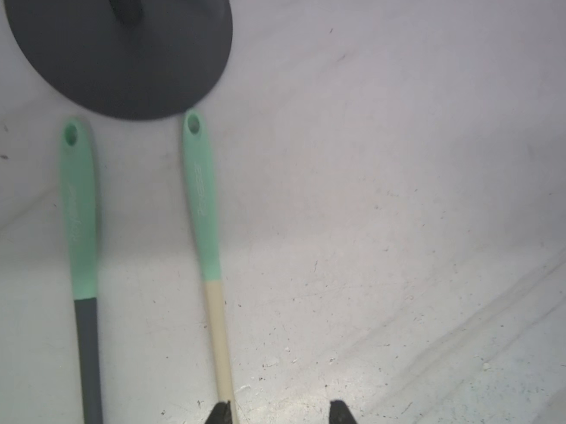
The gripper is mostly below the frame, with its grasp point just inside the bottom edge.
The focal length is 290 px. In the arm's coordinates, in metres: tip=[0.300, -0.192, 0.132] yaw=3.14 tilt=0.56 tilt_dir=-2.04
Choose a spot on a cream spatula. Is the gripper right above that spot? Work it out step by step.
Cream spatula: at (215, 339)
Where the gripper would land: (232, 329)
Gap right in the picture ≈ -0.011 m
Gap up in the picture ≈ -0.006 m
Picture right, in the arm's axes = (cos(yaw), sin(yaw)) = (cos(3.14), sin(3.14)) = (-1.000, 0.002)
Picture up, in the arm's axes = (-sin(yaw), cos(yaw)) = (-0.002, -1.000)
Move = gap right × picture right + gap up × picture up = -0.011 × (-1.000, 0.002) + (-0.006) × (-0.002, -1.000) = (0.011, 0.006) m
New position = tip + move = (0.300, -0.192) + (0.011, 0.006) = (0.311, -0.186) m
Distance to move = √(0.011² + 0.006²) = 0.013 m
Lined up (within 0.02 m)? 0.013 < 0.02, so yes
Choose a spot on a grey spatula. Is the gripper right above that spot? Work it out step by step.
Grey spatula: at (85, 339)
Where the gripper would land: (232, 329)
Gap right in the picture ≈ -0.091 m
Gap up in the picture ≈ 0.000 m
Picture right, in the arm's axes = (cos(yaw), sin(yaw)) = (cos(3.14), sin(3.14)) = (-1.000, 0.002)
Picture up, in the arm's axes = (-sin(yaw), cos(yaw)) = (-0.002, -1.000)
Move = gap right × picture right + gap up × picture up = -0.091 × (-1.000, 0.002) + 0.000 × (-0.002, -1.000) = (0.091, 0.000) m
New position = tip + move = (0.300, -0.192) + (0.091, 0.000) = (0.391, -0.192) m
Distance to move = √(0.091² + 0.000²) = 0.091 m
Lined up (within 0.02 m)? 0.091 ≥ 0.02, so no
